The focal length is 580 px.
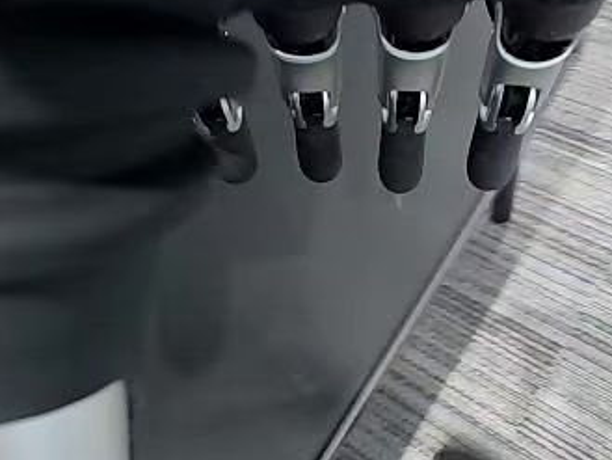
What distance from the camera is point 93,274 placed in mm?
66

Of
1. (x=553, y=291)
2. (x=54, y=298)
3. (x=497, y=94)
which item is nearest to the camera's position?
(x=54, y=298)

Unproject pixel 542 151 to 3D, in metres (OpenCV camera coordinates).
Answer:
(0.281, -0.093, 0.703)

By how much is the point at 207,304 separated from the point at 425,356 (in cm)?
46.6

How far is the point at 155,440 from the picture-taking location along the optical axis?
0.225 m

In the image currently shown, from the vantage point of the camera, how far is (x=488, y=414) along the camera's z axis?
0.586 metres

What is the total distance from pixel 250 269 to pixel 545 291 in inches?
19.32

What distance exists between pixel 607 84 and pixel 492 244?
0.245m

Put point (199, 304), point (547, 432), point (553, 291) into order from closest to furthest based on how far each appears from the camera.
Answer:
point (199, 304) → point (547, 432) → point (553, 291)

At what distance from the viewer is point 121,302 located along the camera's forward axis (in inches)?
2.81

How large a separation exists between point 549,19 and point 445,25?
0.019 m

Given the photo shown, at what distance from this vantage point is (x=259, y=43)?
7.49 inches

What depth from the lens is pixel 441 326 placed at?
645 mm

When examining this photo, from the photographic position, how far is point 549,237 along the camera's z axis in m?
0.652

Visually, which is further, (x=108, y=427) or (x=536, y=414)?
(x=536, y=414)

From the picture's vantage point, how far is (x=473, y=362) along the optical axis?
61.6cm

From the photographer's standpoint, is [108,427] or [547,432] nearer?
[108,427]

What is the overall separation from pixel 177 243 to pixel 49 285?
129 mm

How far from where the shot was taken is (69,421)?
6.9 centimetres

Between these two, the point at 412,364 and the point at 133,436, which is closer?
the point at 133,436

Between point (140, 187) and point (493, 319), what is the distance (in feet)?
2.017

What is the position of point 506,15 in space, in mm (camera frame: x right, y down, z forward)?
(31, -33, 94)

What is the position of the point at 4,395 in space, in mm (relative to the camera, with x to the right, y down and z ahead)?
(-32, 18, 64)
